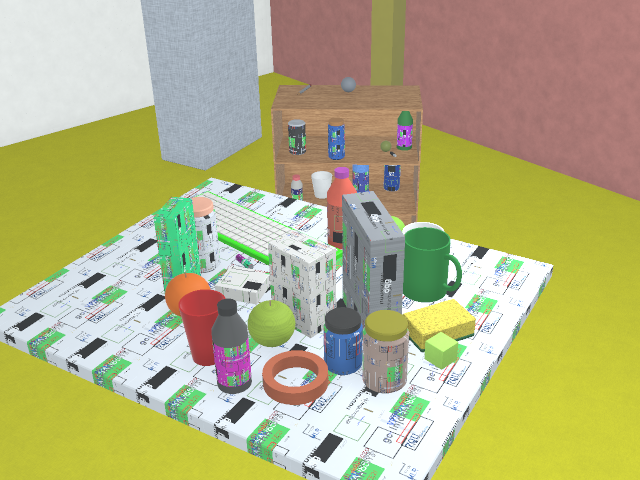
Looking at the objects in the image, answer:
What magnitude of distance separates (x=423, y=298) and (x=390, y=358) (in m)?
0.279

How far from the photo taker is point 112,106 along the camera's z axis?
14.670 feet

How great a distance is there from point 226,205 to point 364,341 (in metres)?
0.683

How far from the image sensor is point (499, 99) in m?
3.818

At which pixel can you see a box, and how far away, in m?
(177, 239), 1.373 m

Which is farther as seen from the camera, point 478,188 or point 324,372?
point 478,188

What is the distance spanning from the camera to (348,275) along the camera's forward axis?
135.9cm

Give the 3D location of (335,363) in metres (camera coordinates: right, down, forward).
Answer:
(0.025, 0.201, 1.226)

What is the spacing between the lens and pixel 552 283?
9.353 feet

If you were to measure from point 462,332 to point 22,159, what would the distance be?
326.7 centimetres

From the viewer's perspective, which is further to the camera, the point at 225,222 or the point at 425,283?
the point at 225,222

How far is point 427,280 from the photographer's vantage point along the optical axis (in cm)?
139.4

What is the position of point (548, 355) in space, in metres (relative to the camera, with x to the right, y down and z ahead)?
(0.752, 0.380, 2.481)

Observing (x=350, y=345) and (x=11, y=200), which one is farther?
(x=11, y=200)

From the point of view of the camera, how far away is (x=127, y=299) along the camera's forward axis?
4.746 ft

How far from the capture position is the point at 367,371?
1191 millimetres

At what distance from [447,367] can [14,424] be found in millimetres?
1539

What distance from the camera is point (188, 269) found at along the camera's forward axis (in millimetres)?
1439
